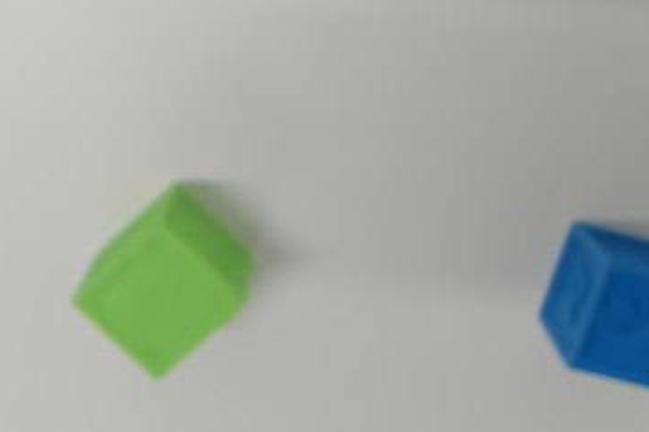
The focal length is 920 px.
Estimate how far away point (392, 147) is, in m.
0.44
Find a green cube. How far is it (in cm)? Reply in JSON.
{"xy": [165, 284], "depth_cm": 40.2}
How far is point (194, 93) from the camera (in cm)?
43.3
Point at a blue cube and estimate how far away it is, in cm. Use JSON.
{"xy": [629, 309], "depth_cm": 40.7}
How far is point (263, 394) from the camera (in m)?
0.47
